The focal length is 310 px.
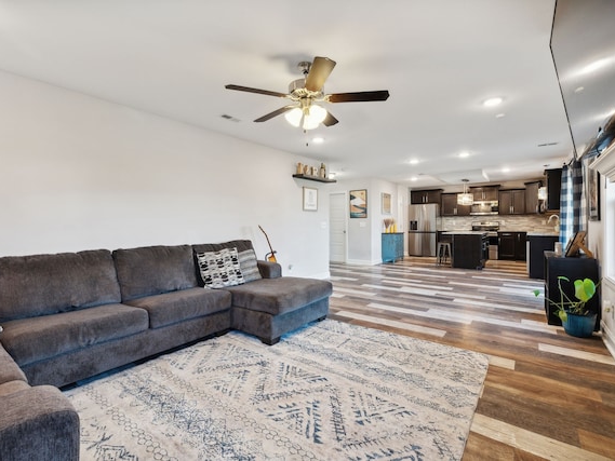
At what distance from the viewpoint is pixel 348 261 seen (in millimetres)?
8623

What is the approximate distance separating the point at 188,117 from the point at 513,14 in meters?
3.20

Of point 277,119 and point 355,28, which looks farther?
point 277,119

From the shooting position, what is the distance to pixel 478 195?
32.0 ft

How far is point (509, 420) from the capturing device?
71.5 inches

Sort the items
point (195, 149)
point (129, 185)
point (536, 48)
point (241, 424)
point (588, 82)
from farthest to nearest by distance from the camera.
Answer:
point (195, 149), point (129, 185), point (536, 48), point (241, 424), point (588, 82)

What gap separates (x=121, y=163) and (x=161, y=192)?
1.66ft

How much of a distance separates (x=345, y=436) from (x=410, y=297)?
3359mm

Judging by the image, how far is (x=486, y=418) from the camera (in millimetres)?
1839

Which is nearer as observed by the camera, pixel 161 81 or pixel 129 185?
pixel 161 81

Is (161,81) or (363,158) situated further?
(363,158)

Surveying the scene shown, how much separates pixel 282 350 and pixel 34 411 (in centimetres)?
205

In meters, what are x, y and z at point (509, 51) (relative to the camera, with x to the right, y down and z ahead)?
(1.50, -1.33, 2.30)

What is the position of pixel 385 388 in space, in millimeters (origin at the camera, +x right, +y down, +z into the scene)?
(548, 1110, 2181)

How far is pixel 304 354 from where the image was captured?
2.74m

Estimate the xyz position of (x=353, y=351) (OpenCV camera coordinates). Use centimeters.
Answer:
(42, 109, 280)

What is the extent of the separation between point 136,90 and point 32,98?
0.85 m

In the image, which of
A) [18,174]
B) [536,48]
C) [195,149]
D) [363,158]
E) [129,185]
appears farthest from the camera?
[363,158]

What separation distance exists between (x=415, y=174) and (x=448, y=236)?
8.85 feet

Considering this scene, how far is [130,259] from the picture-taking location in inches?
119

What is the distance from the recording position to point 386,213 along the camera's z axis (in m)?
9.03

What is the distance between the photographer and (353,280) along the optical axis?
6.20 m

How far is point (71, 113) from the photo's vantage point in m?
2.96
